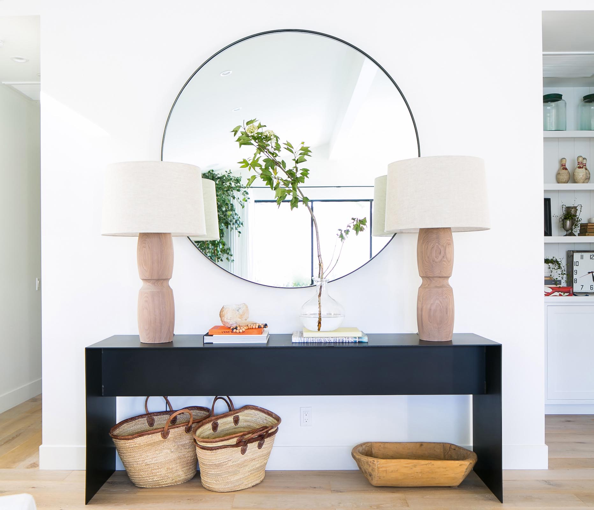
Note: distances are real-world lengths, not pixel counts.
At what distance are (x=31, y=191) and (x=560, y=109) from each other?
4170mm

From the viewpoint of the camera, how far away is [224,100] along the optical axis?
2309 mm

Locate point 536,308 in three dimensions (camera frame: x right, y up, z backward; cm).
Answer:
(123, -27, -234)

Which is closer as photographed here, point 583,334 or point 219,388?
point 219,388

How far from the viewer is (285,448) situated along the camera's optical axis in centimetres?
233

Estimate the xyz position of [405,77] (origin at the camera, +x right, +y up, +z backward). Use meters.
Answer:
(0.56, 0.91, -2.36)

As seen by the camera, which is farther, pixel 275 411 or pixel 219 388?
pixel 275 411

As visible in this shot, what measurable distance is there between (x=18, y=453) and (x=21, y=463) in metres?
0.17

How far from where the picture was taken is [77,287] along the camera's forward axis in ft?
7.72

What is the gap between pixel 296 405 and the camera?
2352mm

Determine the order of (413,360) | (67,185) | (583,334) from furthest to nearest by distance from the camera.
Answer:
(583,334) → (67,185) → (413,360)

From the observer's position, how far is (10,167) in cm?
346

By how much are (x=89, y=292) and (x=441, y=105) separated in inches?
80.9

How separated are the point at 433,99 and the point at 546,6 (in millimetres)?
731

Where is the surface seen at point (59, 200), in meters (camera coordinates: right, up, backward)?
(-1.23, 0.28, -2.35)

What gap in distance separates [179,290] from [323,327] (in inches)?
30.7

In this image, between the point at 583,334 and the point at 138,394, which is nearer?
the point at 138,394

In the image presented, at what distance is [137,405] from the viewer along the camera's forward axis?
2.35m

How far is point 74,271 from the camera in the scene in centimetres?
235

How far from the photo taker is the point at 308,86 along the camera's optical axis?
2.30 m

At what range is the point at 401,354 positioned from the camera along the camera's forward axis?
199 centimetres

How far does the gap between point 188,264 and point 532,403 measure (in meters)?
1.90

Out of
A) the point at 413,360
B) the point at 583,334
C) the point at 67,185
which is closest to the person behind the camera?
the point at 413,360
